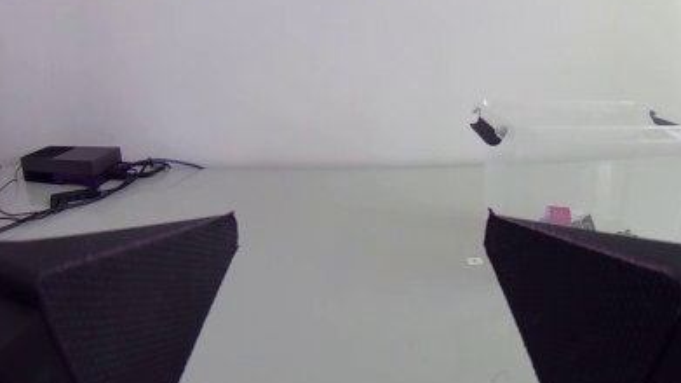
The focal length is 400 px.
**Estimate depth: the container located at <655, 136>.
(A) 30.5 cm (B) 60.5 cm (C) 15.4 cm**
A

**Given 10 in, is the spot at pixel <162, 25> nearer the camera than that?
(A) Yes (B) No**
B

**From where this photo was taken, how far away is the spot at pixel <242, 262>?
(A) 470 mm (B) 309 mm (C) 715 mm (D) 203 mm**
A

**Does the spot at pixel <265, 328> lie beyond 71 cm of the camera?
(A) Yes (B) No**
B

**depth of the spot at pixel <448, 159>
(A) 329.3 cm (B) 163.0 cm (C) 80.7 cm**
C

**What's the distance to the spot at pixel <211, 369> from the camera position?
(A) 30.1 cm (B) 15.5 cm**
A

